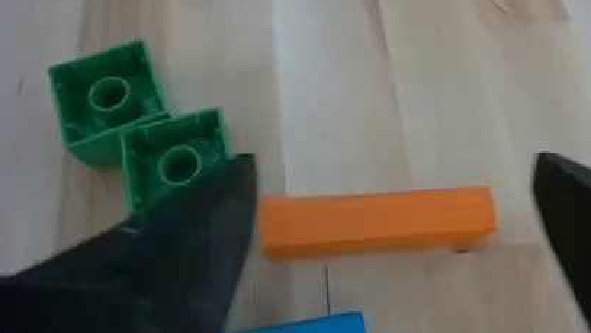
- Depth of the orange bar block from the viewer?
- 5.6 inches
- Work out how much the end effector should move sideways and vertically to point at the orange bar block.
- left by 0.6 inches, down by 1.2 inches
